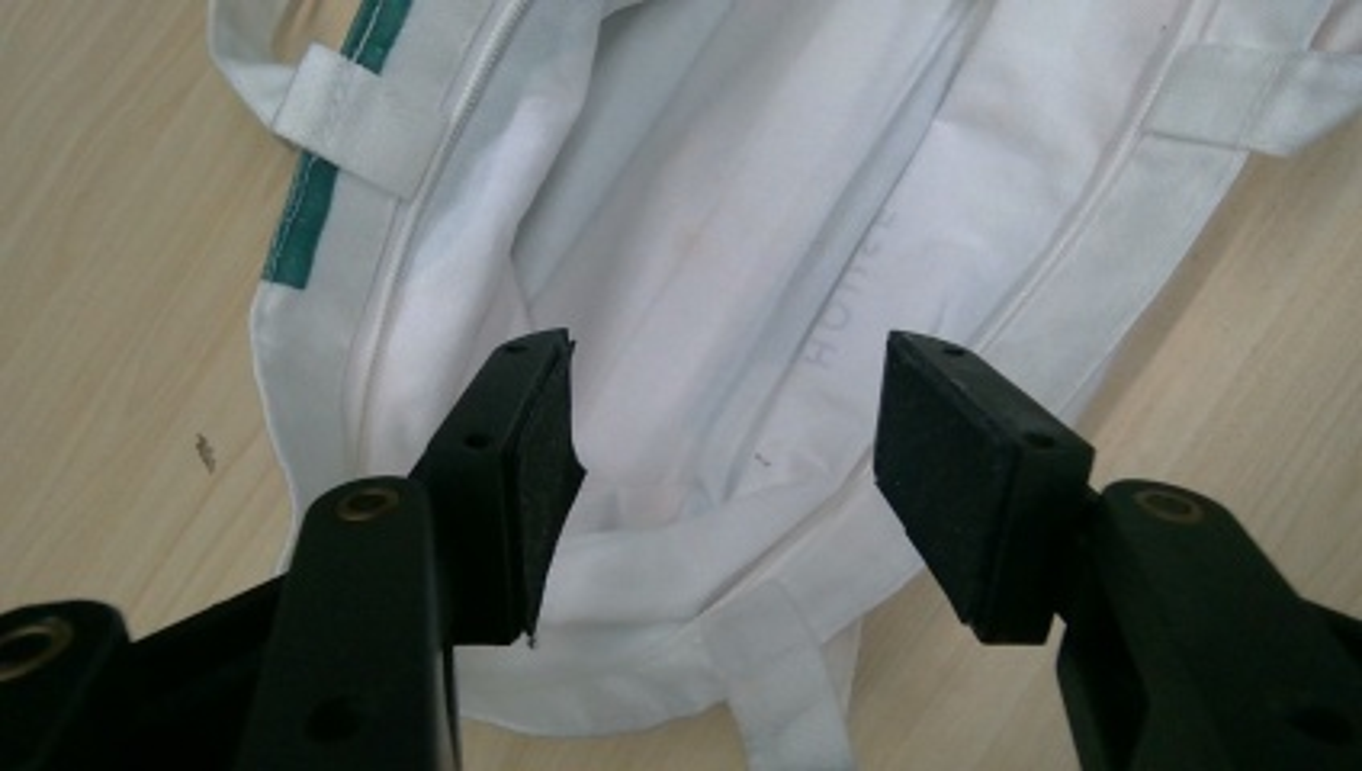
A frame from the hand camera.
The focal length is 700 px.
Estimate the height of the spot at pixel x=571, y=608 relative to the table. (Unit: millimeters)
43 mm.
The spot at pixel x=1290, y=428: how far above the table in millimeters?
0 mm.
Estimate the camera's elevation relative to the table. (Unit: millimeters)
227 mm.
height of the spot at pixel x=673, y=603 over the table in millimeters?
40 mm.
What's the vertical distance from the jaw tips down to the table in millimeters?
116 mm.
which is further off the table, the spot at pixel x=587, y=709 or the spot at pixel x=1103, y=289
The spot at pixel x=587, y=709.
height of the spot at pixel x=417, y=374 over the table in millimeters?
59 mm.
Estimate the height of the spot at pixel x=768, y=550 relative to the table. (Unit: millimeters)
37 mm.
